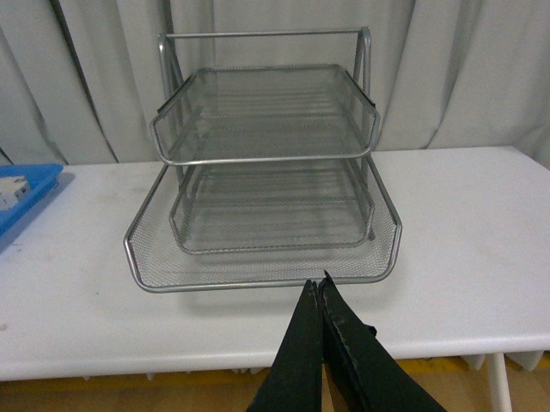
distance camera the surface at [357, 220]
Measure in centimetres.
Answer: 55.0 centimetres
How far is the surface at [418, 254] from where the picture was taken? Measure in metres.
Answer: 0.486 metres
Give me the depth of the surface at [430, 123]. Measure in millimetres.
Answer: 712 millimetres
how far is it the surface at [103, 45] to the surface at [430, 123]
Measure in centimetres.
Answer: 64.6 centimetres
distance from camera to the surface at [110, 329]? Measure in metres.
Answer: 0.396 metres
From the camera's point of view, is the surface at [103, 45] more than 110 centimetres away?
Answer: No
